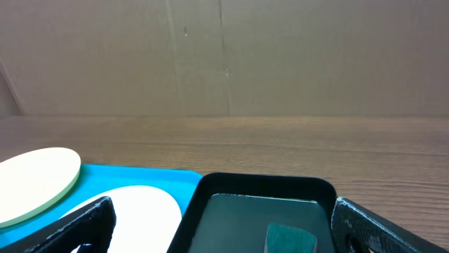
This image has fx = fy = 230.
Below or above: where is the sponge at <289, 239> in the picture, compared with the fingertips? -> Below.
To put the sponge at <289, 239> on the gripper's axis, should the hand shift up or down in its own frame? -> Down.
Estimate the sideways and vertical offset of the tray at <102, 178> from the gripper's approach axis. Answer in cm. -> Left 23.5 cm; down 20.3 cm.
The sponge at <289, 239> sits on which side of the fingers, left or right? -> Right.
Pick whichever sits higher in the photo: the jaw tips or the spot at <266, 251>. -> The jaw tips.
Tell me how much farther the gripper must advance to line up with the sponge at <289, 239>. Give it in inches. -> 4.1 in.
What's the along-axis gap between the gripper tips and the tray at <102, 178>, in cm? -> 28.3 cm.
